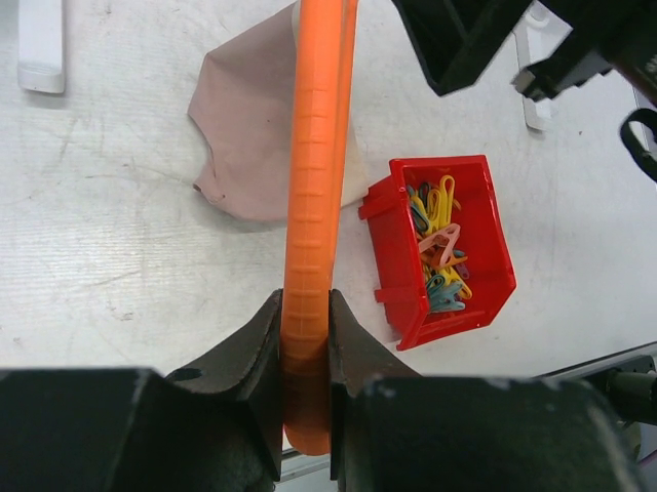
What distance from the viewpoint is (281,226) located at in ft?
1.310

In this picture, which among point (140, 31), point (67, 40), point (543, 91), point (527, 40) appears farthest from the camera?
point (527, 40)

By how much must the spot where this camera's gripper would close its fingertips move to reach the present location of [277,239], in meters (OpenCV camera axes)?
(-0.042, -0.028, 0.246)

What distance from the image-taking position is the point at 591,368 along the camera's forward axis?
541 millimetres

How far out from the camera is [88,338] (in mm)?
319

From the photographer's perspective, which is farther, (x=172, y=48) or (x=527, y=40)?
(x=527, y=40)

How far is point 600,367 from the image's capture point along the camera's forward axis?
21.48 inches

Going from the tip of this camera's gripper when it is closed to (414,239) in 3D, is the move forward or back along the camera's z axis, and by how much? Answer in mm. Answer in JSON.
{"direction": "forward", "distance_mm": 214}

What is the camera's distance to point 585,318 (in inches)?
21.89

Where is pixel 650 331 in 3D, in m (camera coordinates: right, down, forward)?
(0.496, 0.124, 0.610)

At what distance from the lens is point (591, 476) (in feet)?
0.095

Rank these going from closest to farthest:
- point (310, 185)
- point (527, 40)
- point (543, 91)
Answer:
point (310, 185) < point (543, 91) < point (527, 40)

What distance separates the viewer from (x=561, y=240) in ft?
1.839

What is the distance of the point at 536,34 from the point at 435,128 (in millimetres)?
250

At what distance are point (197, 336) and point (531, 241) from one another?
43.6 cm

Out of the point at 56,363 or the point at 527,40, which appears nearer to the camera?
the point at 56,363

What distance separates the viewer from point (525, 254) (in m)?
0.527

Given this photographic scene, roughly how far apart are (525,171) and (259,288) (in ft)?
1.329

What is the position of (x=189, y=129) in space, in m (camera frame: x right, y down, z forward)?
(-0.128, -0.113, 0.377)

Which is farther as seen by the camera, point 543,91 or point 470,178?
point 470,178

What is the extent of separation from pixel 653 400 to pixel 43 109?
2.334ft

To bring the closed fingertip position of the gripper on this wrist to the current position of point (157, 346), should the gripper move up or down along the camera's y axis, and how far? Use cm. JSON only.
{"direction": "down", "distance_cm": 6.4}

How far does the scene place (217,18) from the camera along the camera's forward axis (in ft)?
1.330

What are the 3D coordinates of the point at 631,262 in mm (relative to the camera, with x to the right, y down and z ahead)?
(474, 19, 619)

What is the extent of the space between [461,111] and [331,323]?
49.1cm

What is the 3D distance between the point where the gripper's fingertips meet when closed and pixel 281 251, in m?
0.249

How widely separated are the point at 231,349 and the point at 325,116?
0.187 feet
